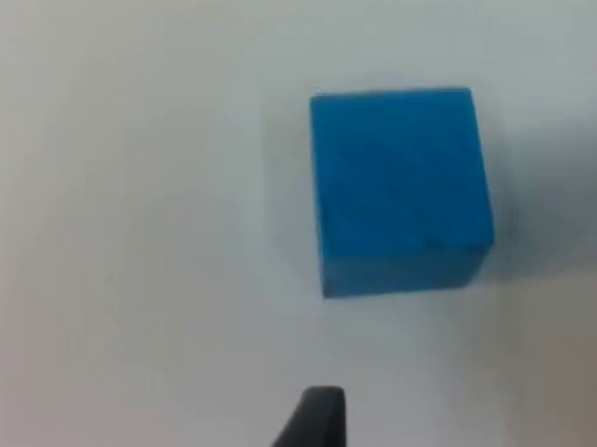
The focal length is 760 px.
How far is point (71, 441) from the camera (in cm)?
23.6
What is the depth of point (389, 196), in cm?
21.9
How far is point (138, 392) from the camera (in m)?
0.243
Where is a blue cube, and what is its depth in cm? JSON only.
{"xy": [405, 214], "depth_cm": 21.8}
